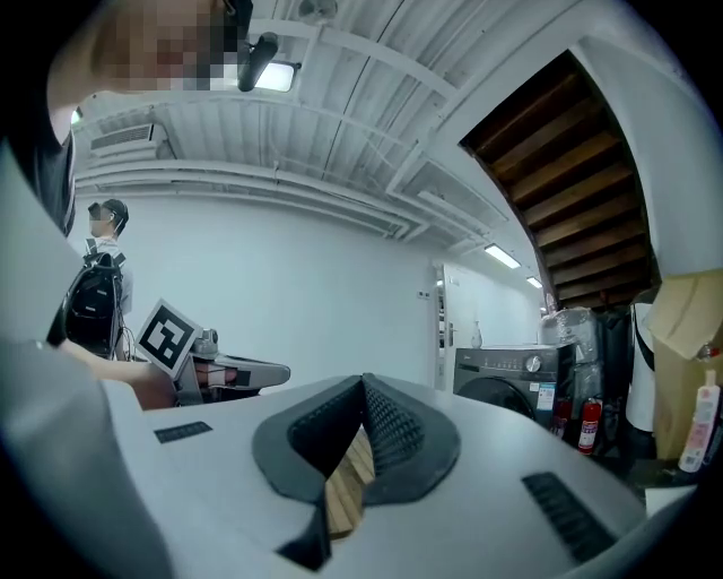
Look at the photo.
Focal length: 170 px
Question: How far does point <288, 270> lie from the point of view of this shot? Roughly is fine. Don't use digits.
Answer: one hundred sixty-seven centimetres

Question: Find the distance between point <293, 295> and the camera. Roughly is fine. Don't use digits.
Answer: one hundred sixty-four centimetres

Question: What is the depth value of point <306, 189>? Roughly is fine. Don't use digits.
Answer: one hundred fifty-four centimetres

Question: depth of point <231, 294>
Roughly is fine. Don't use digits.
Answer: one hundred forty-two centimetres

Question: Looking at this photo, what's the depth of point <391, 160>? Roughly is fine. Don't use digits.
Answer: one hundred forty-five centimetres

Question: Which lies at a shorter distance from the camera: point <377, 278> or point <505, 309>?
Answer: point <377, 278>

